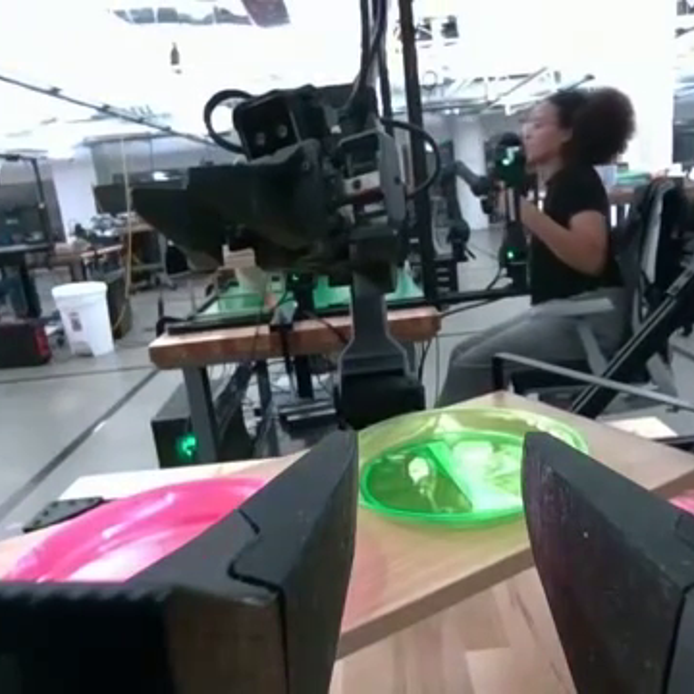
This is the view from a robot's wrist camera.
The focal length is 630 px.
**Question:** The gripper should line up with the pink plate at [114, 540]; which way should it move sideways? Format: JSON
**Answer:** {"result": "left"}

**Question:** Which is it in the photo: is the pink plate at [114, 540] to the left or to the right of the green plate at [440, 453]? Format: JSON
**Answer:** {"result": "left"}

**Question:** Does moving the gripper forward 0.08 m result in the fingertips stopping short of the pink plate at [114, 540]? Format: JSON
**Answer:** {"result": true}

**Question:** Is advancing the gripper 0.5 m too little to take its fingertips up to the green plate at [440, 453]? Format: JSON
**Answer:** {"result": false}

